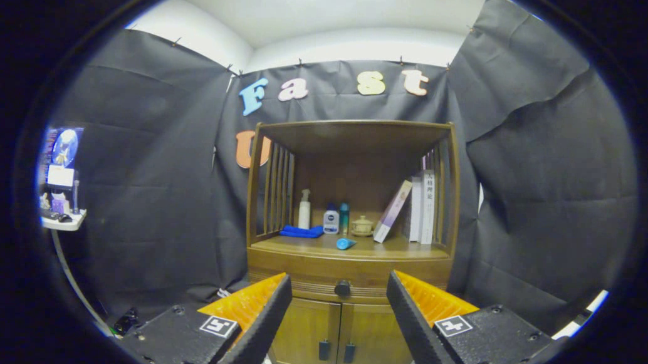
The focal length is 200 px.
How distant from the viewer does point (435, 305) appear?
0.078 meters

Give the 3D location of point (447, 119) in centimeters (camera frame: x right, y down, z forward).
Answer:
(81.0, -49.8, 110.4)

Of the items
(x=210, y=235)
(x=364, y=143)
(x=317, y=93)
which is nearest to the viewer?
(x=364, y=143)

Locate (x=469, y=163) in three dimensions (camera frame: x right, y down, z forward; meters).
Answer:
(0.853, -0.143, 0.968)

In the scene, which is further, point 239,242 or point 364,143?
point 239,242

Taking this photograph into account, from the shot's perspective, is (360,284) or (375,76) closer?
(360,284)

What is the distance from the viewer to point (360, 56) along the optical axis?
1.434 metres

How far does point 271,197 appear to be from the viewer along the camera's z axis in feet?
2.191

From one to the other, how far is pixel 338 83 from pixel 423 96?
630 millimetres

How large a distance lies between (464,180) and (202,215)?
5.440 ft

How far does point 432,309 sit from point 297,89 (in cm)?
158.6

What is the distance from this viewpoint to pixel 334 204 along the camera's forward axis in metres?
0.815

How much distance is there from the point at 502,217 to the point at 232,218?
159.8cm

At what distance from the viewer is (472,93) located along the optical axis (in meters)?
0.860

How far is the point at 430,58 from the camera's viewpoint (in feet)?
4.219

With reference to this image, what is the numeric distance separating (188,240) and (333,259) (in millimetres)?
1079

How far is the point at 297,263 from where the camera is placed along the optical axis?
1.522 ft

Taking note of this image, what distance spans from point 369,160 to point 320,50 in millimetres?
1589

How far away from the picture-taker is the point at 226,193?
127.3 cm

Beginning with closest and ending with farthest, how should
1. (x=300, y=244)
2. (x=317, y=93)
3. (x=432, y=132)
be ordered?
(x=432, y=132), (x=300, y=244), (x=317, y=93)

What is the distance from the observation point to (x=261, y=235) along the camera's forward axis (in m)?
0.569

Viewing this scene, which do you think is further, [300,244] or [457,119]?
[457,119]

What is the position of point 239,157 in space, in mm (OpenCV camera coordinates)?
(-575, -196, 1273)
